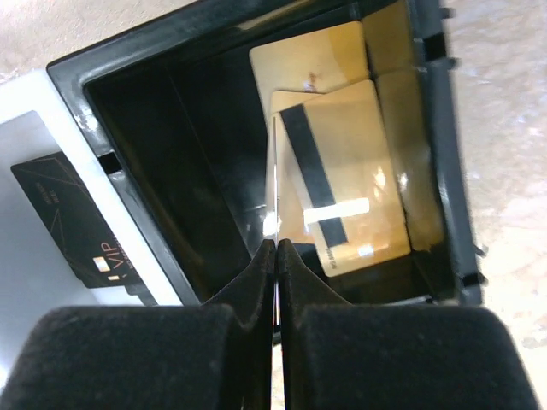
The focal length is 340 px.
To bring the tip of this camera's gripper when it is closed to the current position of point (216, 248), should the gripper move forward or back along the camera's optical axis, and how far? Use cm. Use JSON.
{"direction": "forward", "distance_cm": 1.9}

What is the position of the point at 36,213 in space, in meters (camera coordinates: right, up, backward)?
(-0.156, -0.002, -0.212)

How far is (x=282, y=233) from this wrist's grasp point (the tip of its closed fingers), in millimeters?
49

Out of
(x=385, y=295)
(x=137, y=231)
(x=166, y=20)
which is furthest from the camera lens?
(x=385, y=295)

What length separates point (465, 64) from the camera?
171mm

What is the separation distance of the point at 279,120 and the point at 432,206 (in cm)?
8.4

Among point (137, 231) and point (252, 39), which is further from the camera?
point (252, 39)

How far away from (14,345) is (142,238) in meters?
0.138

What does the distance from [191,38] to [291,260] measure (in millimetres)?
77

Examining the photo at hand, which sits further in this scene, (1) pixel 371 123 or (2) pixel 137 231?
(1) pixel 371 123

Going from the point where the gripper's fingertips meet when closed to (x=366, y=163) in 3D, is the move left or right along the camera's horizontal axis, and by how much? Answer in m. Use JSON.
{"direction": "right", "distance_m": 0.048}

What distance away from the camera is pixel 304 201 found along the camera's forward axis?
7.45 inches

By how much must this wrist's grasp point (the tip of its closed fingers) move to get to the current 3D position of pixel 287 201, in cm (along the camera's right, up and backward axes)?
(0.6, 2.1, -4.0)

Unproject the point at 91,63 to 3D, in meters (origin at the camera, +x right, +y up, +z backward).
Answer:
(-0.058, 0.045, -0.103)

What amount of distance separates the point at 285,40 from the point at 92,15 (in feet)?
0.324

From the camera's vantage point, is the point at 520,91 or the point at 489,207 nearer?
the point at 520,91

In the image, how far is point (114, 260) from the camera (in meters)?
0.218

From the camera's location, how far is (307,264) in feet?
0.682

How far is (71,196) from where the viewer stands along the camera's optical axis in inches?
7.88

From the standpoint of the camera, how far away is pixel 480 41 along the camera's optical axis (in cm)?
16.6

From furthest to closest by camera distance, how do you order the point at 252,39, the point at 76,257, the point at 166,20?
the point at 76,257, the point at 252,39, the point at 166,20

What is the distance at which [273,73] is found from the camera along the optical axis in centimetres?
16.5

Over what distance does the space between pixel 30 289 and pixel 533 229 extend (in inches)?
12.62

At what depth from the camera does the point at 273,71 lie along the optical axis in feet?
0.540

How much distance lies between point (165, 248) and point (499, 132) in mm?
185

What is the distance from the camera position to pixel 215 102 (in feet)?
0.582

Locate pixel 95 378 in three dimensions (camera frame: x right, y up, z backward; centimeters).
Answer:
(-1.7, -1.6, -3.1)
